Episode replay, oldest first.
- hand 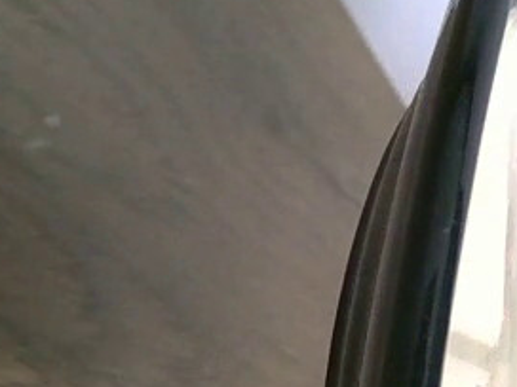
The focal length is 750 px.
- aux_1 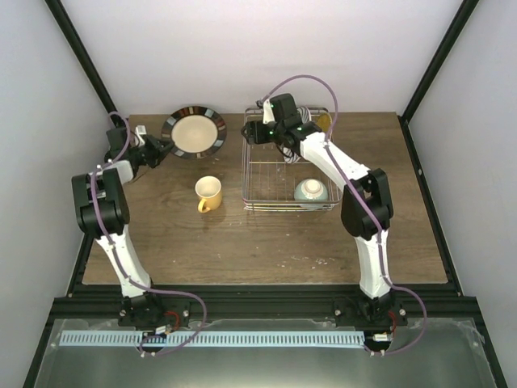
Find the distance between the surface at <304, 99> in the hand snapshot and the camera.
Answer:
337 millimetres
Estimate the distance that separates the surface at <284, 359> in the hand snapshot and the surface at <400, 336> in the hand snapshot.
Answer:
233 millimetres
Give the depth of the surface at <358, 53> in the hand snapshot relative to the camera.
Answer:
393 millimetres
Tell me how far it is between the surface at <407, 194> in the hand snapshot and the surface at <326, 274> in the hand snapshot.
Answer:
261 millimetres
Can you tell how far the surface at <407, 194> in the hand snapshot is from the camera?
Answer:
82 millimetres
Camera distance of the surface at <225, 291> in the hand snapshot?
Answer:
271 millimetres
